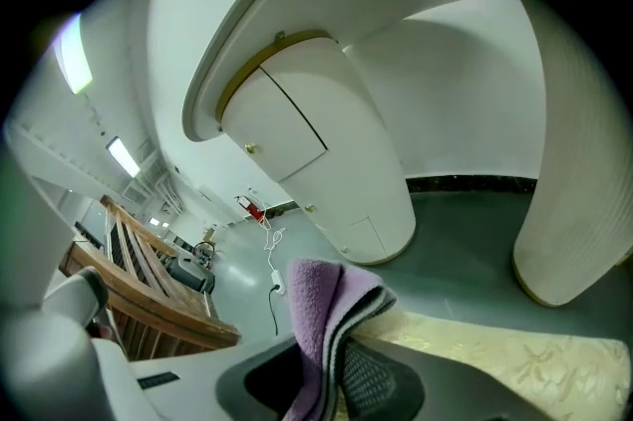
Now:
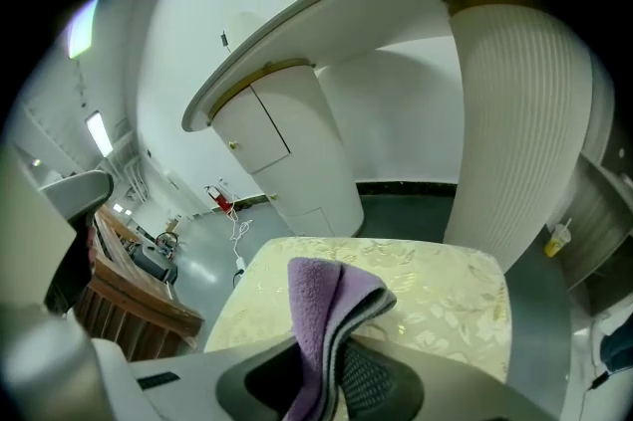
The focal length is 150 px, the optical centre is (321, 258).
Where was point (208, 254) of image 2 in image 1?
[243, 264]
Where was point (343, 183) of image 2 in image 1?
[394, 184]
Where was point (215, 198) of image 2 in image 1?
[246, 207]
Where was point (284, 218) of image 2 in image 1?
[323, 231]
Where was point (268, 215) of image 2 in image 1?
[303, 222]
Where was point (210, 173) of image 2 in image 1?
[238, 183]
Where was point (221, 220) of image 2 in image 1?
[255, 227]
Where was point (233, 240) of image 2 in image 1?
[267, 250]
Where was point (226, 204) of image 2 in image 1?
[258, 212]
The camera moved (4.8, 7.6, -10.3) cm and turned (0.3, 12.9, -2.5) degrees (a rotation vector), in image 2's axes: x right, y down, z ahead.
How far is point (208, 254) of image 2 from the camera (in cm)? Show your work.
Same point in image 1: (243, 264)
Lens distortion: too large to triangulate
Estimated depth ≈ 141.7 cm
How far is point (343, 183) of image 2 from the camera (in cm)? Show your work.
Same point in image 1: (394, 184)
Lens distortion: too large to triangulate
Estimated depth ≈ 53.7 cm
